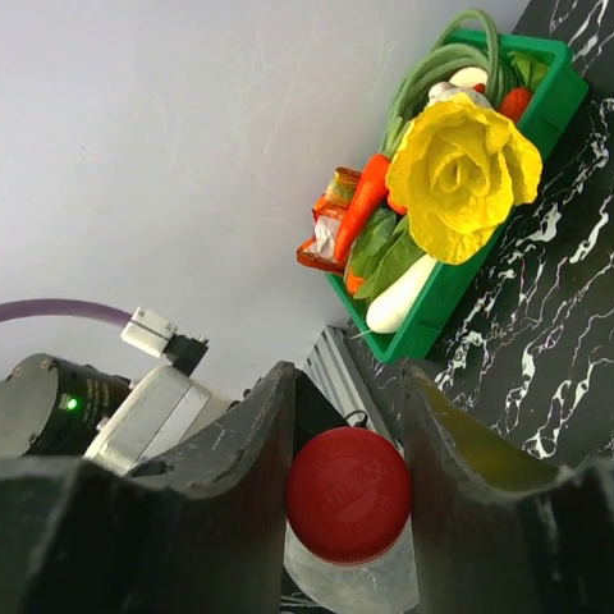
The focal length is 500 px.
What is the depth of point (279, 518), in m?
0.109
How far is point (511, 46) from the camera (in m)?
0.515
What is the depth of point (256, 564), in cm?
8.5
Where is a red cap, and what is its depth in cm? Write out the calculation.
Pixel: (348, 480)
Edge pixels: (349, 427), (349, 563)
Size in pixels = 563 - 427 = 136 px
Physical size ≈ 3.0 cm
Depth = focal length * physical size / size in pixels = 500 * 3.0 / 136 = 11.0 cm
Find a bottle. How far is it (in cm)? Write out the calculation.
Pixel: (348, 537)
Edge pixels: (288, 520), (408, 520)
Size in pixels = 408 - 288 = 120 px
Physical size ≈ 2.7 cm
Depth = focal length * physical size / size in pixels = 500 * 2.7 / 120 = 11.2 cm
